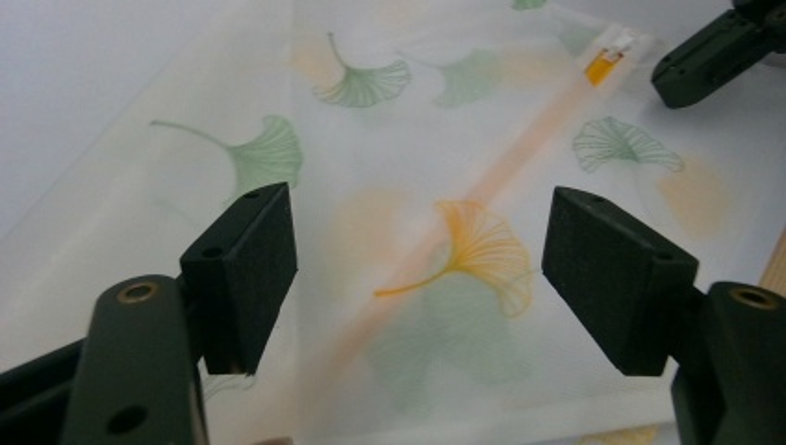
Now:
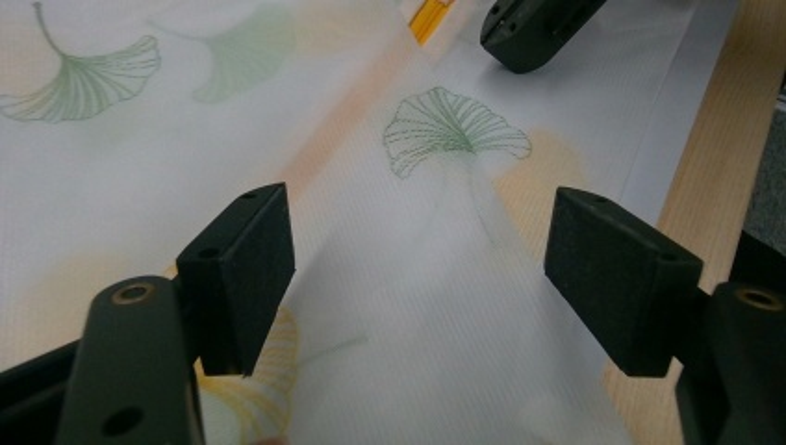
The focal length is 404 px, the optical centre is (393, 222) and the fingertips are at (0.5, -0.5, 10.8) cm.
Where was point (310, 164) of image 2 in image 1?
[519, 157]
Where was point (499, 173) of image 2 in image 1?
[658, 179]
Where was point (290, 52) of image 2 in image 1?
[498, 82]
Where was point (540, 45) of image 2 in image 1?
[699, 87]
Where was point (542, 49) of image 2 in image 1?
[699, 90]
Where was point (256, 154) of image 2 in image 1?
[480, 147]
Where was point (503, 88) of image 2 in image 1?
[659, 121]
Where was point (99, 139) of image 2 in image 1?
[376, 121]
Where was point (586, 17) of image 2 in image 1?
[740, 71]
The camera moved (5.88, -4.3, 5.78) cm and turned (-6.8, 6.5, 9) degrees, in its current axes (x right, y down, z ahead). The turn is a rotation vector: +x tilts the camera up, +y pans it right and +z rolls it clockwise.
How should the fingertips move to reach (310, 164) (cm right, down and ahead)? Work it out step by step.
Same point in image 1: (519, 157)
Lens distortion: small
Corrected for the turn = (519, 157) rotated by (6.8, -6.5, -9) degrees = (458, 94)
Parallax in x = 458 - 310 = 148 px
Pixels from centre = 458 - 393 = 65 px
Depth = (focal length * move right - pixels from centre * move ahead) / parallax = (404 * 5.88 - 65 * 5.78) / 148 = (2375.52 - 375.7) / 148 = 1999.82 / 148 = 13.5 cm
Right of the camera = (x - centre x) * depth / focal length = (310 - 393) * 13.5 / 404 = -2.8 cm
Down from the camera = (y - centre y) * depth / focal length = (164 - 222) * 13.5 / 404 = -1.9 cm
From the fingertips = (right, down, depth) - fingertips = (-2.8, -1.9, 13.5) - (0.5, -0.5, 10.8) = (-3.3, -1.4, 2.7) cm
Would the fingertips close on that exact spot? no
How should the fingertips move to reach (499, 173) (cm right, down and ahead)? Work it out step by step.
Same point in image 1: (658, 179)
Lens distortion: small
Corrected for the turn = (658, 179) rotated by (6.8, -6.5, -9) degrees = (589, 98)
Parallax in x = 589 - 499 = 90 px
Pixels from centre = 589 - 393 = 196 px
Depth = (focal length * move right - pixels from centre * move ahead) / parallax = (404 * 5.88 - 196 * 5.78) / 90 = (2375.52 - 1132.88) / 90 = 1242.64 / 90 = 13.8 cm
Right of the camera = (x - centre x) * depth / focal length = (499 - 393) * 13.8 / 404 = 3.6 cm
Down from the camera = (y - centre y) * depth / focal length = (173 - 222) * 13.8 / 404 = -1.7 cm
From the fingertips = (right, down, depth) - fingertips = (3.6, -1.7, 13.8) - (0.5, -0.5, 10.8) = (3.1, -1.2, 3.0) cm
Would the fingertips close on that exact spot? no
